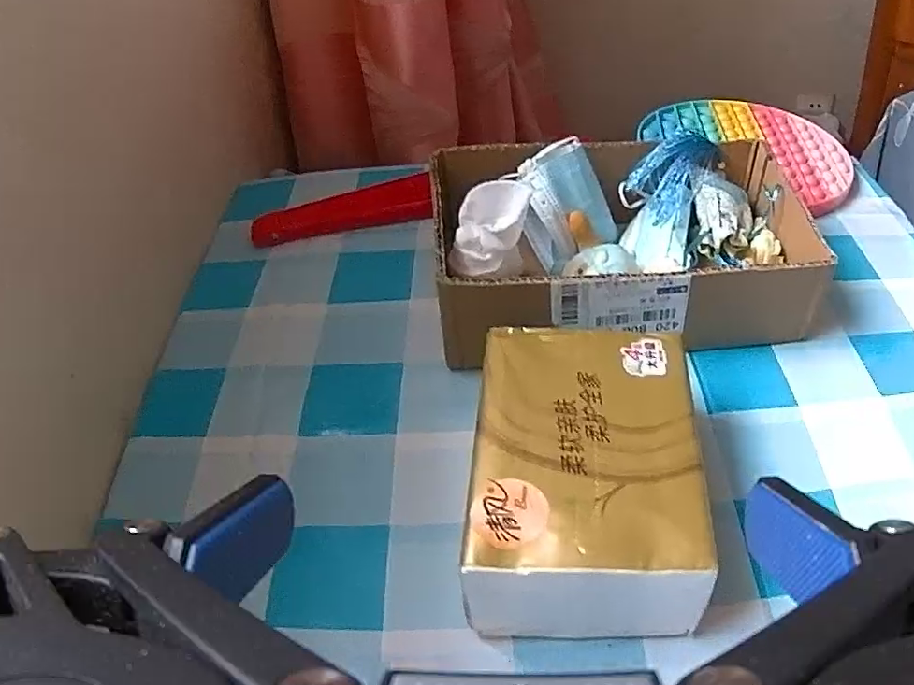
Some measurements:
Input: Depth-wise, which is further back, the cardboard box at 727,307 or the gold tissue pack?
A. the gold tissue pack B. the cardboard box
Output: B
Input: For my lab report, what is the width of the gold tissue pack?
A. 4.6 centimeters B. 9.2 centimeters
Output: B
